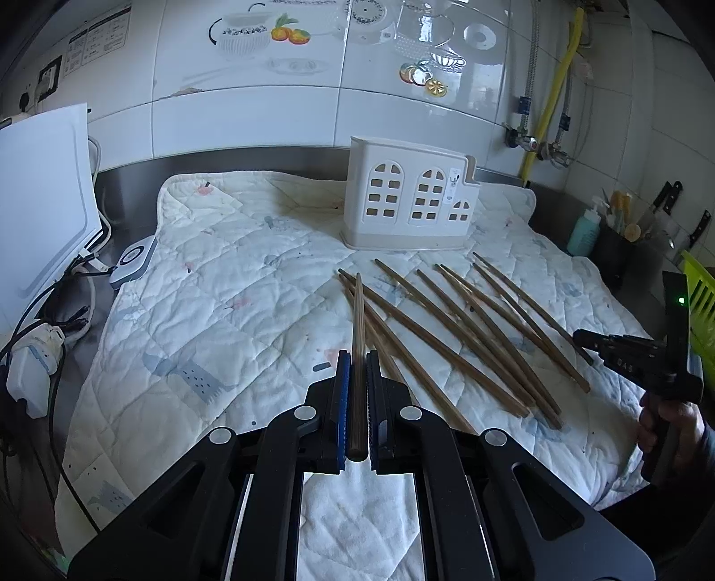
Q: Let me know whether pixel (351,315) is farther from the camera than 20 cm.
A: yes
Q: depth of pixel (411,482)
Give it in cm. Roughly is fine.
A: about 14 cm
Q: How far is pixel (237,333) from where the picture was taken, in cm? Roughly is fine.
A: about 21 cm
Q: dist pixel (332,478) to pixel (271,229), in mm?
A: about 336 mm
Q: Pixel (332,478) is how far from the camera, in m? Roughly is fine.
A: about 0.13 m
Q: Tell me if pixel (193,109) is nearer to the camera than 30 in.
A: yes
